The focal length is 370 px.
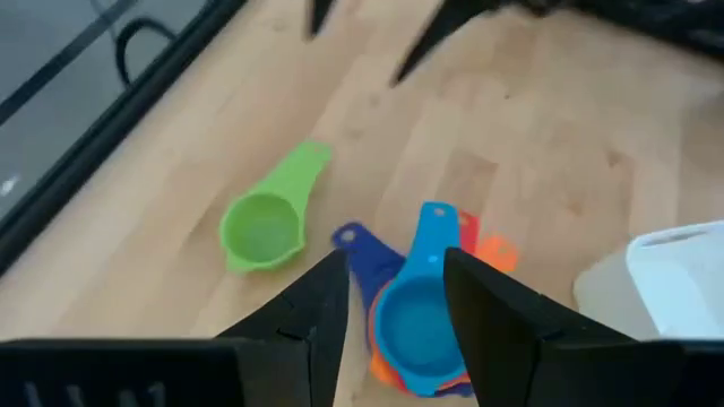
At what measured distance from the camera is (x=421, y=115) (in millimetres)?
394

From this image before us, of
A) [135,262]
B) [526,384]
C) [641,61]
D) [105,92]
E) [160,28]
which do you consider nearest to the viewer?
[526,384]

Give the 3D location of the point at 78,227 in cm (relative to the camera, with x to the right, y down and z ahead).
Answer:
(-24.7, 1.8, 31.3)

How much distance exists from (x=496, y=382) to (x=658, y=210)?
402mm

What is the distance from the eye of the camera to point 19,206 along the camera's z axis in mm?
298

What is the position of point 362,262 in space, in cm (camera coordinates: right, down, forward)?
(-0.2, 4.1, 27.2)

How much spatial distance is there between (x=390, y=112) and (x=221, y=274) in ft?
0.765

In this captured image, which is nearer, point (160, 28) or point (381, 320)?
point (381, 320)

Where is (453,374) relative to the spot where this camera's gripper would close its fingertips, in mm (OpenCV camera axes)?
(46, 88, 123)

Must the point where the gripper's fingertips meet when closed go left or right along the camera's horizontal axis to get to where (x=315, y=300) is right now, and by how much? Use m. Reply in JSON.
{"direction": "left", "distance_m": 0.020}

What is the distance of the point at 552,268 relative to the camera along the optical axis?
0.334 m

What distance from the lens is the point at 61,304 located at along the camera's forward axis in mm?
286

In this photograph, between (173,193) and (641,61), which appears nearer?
(173,193)

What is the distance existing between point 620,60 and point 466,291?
51.4 cm

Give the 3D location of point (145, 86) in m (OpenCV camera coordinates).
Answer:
(-0.217, -0.120, 0.359)

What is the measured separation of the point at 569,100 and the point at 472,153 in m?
0.149

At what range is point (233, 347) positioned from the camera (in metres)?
0.035

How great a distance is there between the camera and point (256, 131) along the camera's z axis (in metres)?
0.368

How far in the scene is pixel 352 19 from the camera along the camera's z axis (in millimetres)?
444

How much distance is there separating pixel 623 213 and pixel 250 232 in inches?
14.28

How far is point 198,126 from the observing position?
365 millimetres

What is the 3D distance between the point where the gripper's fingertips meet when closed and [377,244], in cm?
17.2

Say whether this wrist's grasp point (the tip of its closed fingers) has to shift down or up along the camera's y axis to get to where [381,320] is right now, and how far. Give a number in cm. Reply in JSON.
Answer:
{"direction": "down", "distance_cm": 5.7}

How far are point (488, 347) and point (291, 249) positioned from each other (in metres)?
0.257

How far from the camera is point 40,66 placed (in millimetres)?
1420

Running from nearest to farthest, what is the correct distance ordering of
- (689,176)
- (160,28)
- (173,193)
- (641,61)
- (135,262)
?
(135,262) < (173,193) < (689,176) < (641,61) < (160,28)

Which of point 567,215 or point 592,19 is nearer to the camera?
point 567,215
